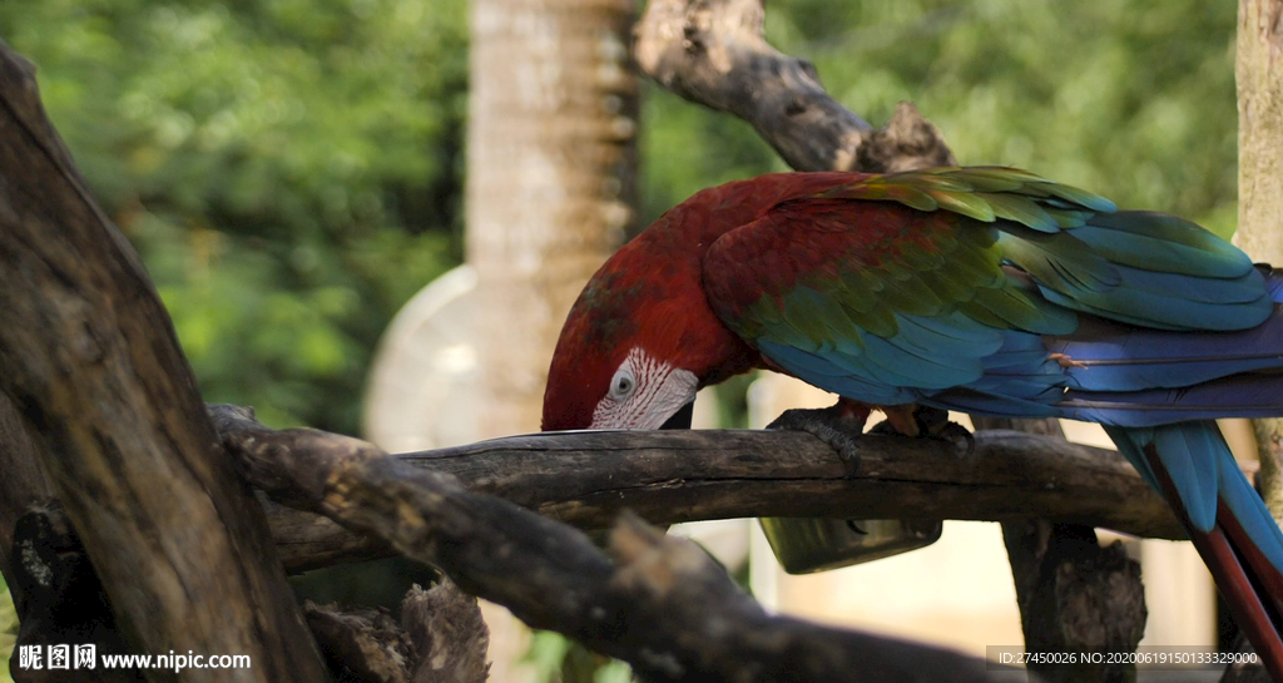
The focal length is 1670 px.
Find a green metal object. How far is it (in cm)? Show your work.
Location: (843, 540)
Edges: (771, 544), (940, 534)
Size in pixels = √((940 − 771)² + (544 − 534)²) = 169 px
Actual size ≈ 11.0 cm
Distance from the camera = focal length × actual size / size in pixels = 1670 × 11.0 / 169 = 108.7 cm
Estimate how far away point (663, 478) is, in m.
0.86
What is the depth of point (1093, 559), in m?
1.09
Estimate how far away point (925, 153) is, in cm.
116.1
